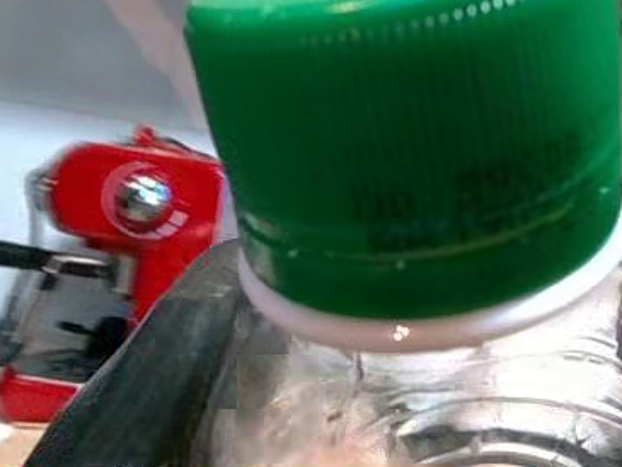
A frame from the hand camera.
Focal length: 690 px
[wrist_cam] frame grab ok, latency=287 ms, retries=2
what is distance of the surface at [534, 254] to the camera
Answer in mm. Just the number.
60
How far off is the green-capped bottle at pixel [426, 135] from whoever took this picture (mm)? Just the number.
65
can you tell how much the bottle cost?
No, the price can't be told from the photo.
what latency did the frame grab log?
The log shows a latency of 287 ms.
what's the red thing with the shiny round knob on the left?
It looks like a red espresso machine, though it's blurry.
What's the distance from my viewpoint to the surface at [104, 130] (mm)? Just the number.
914
How far off is the surface at [104, 130] from the green-capped bottle at pixel [426, 135] (mm)? Just the number.
900
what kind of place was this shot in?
Indoors, probably a kitchen or coffee area
